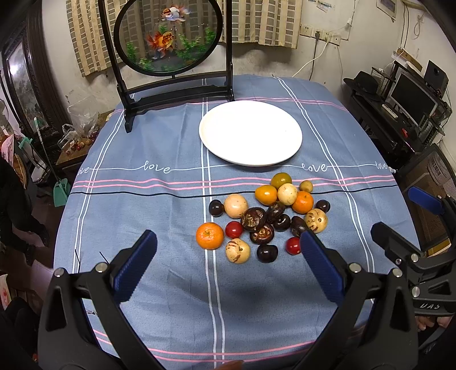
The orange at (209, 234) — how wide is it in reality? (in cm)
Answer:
My estimate is 4.5 cm.
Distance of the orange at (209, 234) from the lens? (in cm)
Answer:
It's 26.5 cm away.
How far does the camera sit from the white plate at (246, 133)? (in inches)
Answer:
That's 17.4 in.
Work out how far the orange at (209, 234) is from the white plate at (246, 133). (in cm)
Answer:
Straight line: 28.4 cm.
